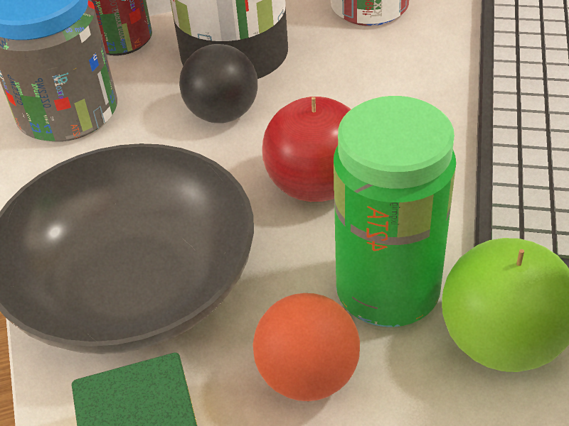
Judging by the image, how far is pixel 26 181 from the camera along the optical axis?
59.1 cm

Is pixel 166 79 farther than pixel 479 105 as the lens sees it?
Yes

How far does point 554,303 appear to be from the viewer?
0.420 m

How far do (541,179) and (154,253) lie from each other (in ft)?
0.824

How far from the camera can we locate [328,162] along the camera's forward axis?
51.7 centimetres

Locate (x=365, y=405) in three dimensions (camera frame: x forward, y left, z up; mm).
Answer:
(453, -44, -103)

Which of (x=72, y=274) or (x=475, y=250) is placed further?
(x=72, y=274)

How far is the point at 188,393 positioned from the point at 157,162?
179mm

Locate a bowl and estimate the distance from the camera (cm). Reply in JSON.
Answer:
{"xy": [122, 248], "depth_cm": 53.7}

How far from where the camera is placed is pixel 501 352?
42.6 cm

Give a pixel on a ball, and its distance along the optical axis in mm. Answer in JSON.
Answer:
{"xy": [218, 83], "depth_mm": 582}

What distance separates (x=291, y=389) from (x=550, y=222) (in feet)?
0.652

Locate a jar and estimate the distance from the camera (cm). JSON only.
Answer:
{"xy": [392, 208], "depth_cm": 41.0}

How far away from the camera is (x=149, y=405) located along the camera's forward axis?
16.60 inches

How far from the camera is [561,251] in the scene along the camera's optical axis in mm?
497

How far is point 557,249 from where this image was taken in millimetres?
498

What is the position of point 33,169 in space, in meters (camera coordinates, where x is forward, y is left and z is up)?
(0.600, 0.179, 0.031)

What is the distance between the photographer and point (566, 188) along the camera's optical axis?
1.749 ft

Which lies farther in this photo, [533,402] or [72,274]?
[72,274]

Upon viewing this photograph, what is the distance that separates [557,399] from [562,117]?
21.6cm
